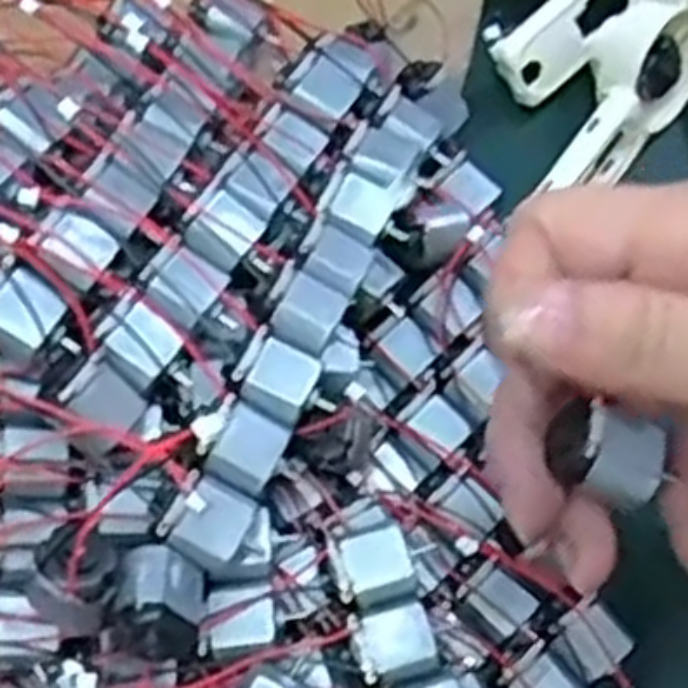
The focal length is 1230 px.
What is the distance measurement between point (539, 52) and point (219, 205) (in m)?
0.129

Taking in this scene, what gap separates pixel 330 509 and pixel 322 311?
0.054m

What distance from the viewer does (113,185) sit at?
0.318 m

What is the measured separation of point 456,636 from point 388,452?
0.055 meters

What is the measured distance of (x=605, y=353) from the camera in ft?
0.811

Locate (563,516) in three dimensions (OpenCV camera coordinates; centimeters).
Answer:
(4.8, 3.8, 26.7)

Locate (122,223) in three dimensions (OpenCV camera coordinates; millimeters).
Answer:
(-56, -31, 316)

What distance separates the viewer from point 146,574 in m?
0.284

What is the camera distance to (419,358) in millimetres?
361

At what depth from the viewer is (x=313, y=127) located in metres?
0.348

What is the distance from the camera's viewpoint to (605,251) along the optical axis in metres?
0.258

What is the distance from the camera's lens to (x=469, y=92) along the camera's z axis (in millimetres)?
407

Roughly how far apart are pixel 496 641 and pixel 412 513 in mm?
41

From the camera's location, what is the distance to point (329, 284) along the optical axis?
0.322 m

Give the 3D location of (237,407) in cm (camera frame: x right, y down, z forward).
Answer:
(-2.6, 1.5, 29.9)

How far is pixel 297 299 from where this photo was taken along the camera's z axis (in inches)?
12.34

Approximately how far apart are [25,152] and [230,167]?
0.052 meters
